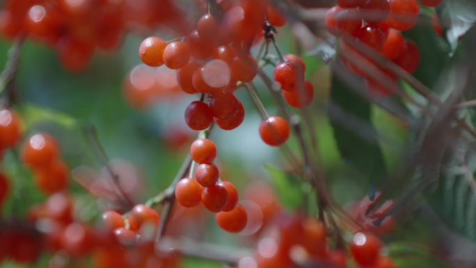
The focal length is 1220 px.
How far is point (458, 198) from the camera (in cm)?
27.8
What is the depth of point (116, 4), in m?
0.350
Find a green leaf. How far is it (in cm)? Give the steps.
Position in the image: (355, 131)
Opposite edges: (333, 75), (376, 185)
Apparent size = √((376 - 333)² + (185 - 75)²) = 118 px
Real size ≈ 2.8 cm
Depth = focal length · real size / apparent size = 1220 · 2.8 / 118 = 28.9 cm
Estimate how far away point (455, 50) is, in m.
0.270
